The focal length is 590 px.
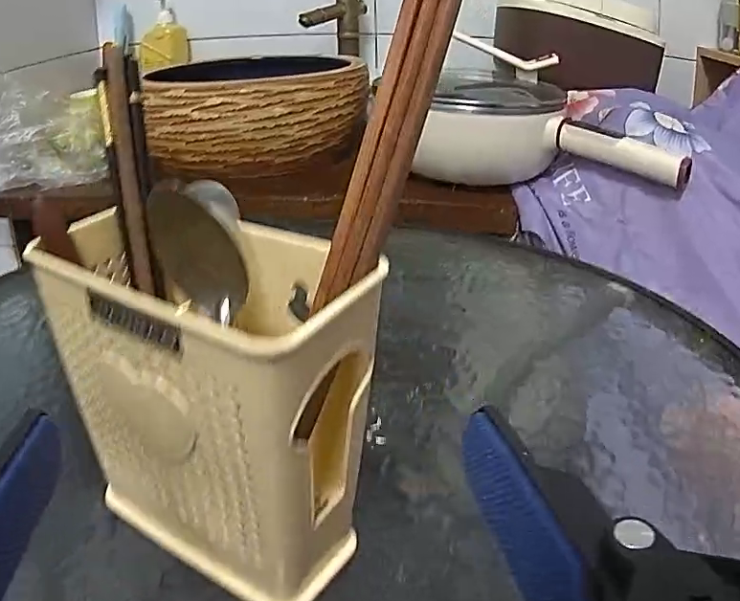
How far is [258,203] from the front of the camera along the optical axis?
0.741m

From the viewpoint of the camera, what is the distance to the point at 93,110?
0.858 metres

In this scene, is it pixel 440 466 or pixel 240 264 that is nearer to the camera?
pixel 240 264

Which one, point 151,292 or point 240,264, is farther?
point 151,292

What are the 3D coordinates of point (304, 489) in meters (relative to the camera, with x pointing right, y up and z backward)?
(-0.022, -0.069, -0.208)

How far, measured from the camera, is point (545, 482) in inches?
3.91

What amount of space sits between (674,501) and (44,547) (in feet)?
1.159

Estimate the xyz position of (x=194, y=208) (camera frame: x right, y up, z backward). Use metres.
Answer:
(-0.062, 0.033, -0.201)

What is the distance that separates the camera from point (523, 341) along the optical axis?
1.506 ft

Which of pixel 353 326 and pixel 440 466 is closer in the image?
pixel 353 326

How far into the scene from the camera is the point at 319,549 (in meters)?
0.245

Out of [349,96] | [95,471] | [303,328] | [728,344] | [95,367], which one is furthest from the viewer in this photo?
[349,96]

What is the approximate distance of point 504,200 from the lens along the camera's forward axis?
75.5 cm

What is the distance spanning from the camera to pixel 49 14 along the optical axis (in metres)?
0.881

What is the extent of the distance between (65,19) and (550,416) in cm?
109.1

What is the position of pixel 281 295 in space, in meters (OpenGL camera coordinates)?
(-0.037, 0.002, -0.244)

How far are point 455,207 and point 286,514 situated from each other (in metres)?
0.577

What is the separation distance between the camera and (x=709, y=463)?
328 mm

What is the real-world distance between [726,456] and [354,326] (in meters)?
0.295

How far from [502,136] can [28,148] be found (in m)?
0.701

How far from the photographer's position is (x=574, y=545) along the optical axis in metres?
0.085

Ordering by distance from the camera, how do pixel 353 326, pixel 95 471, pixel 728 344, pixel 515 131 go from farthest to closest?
pixel 515 131
pixel 728 344
pixel 95 471
pixel 353 326

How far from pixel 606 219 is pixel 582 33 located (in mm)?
334
